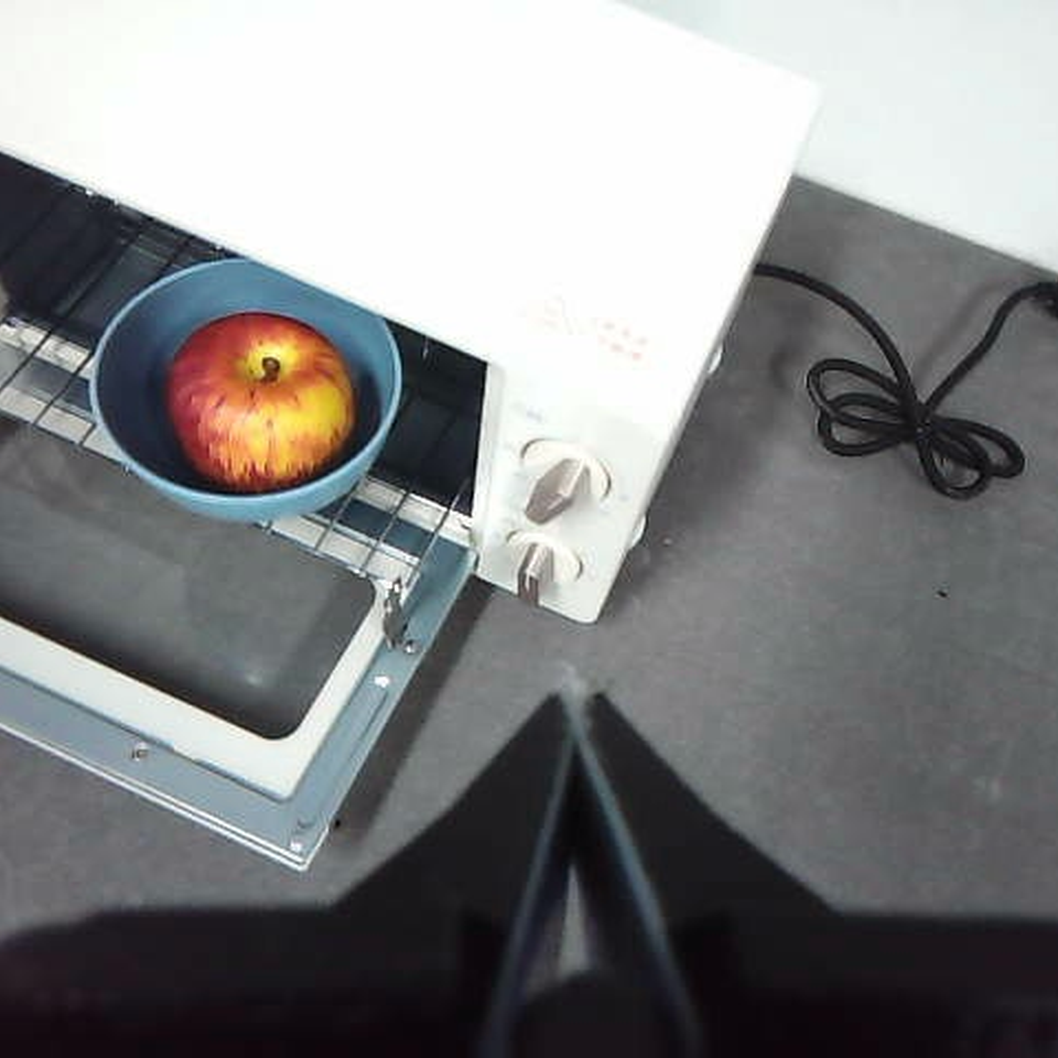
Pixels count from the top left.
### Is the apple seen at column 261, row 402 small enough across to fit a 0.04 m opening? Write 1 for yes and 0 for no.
0

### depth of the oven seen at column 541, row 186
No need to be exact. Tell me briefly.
It's roughly 0.38 m from the lens.

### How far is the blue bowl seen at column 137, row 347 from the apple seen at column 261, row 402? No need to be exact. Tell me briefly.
That's roughly 0.07 m.

